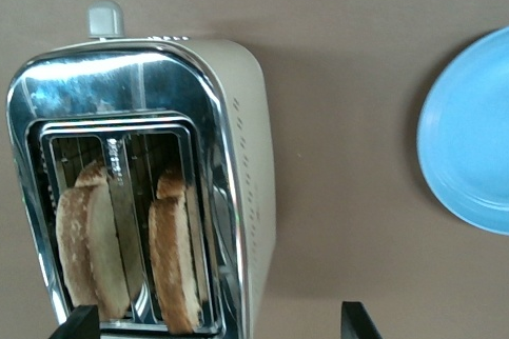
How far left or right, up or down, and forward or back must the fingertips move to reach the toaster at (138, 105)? 6 cm to the left, then 9 cm up, then 9 cm forward
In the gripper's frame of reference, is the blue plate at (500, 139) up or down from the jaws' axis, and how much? 6 cm up
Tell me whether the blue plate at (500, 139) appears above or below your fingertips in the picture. above
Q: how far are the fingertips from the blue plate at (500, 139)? about 34 cm
